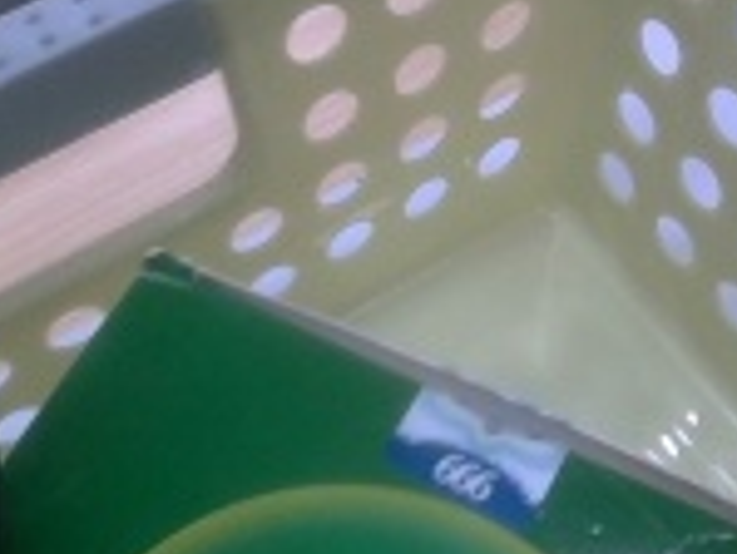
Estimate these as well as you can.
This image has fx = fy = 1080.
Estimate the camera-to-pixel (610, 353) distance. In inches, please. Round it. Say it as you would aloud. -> Seven inches.
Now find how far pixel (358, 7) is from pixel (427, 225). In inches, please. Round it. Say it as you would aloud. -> Two inches.
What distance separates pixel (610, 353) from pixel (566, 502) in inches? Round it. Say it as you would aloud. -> Four inches.
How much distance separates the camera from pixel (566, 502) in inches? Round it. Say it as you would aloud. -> Four inches.
